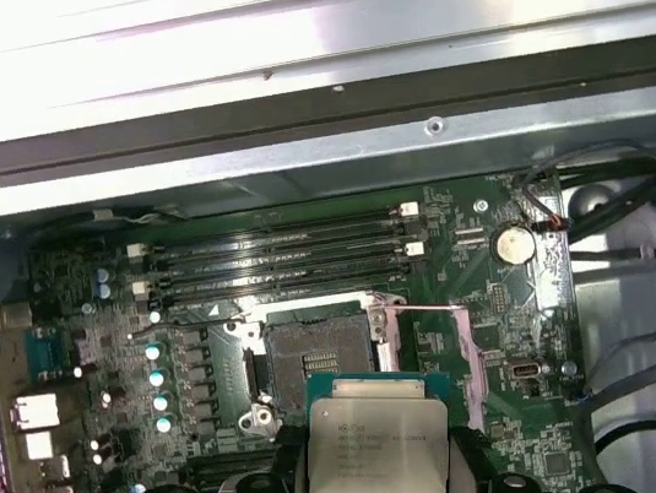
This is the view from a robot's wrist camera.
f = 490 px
> From where this photo was taken, how far away is the surface at column 460, row 385 (cm)? A rough figure will do.
I'd say 27 centimeters.
> depth from camera for the surface at column 538, row 359
(Unit: cm) A rough figure will do.
I'd estimate 26 centimeters.
> the camera and the surface at column 429, row 109 less than 6 centimeters apart? (Y/N)
N
> Which one is deeper in the image, the surface at column 438, row 47 or the surface at column 469, row 486?
The more distant is the surface at column 438, row 47.
